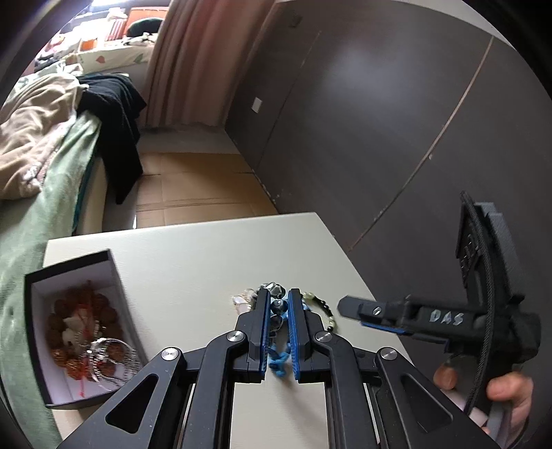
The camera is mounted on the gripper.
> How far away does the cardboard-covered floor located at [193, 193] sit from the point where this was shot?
94.7 centimetres.
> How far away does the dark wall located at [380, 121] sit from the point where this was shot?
55.6 centimetres.
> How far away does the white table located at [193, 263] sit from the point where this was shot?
23.3 centimetres.
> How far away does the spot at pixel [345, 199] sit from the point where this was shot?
73.2 centimetres.
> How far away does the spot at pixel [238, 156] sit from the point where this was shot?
132.4 centimetres.
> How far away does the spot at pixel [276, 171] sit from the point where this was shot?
104.5 centimetres.
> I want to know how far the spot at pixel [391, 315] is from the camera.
12.4 centimetres.
